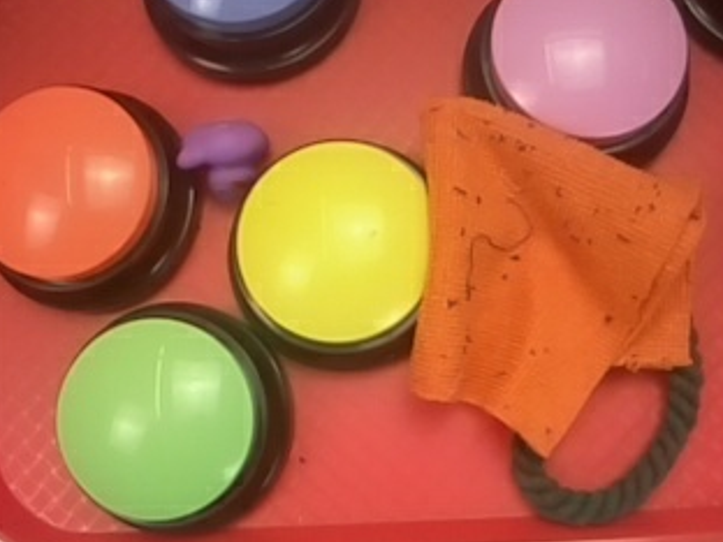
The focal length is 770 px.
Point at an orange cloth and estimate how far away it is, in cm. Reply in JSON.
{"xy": [548, 272], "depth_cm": 26.8}
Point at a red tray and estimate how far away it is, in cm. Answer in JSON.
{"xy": [422, 517], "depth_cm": 29.0}
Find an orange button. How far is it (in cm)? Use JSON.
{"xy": [63, 188], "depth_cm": 26.4}
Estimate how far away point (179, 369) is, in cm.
26.2
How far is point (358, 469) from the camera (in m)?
0.290
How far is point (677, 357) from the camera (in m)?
0.273
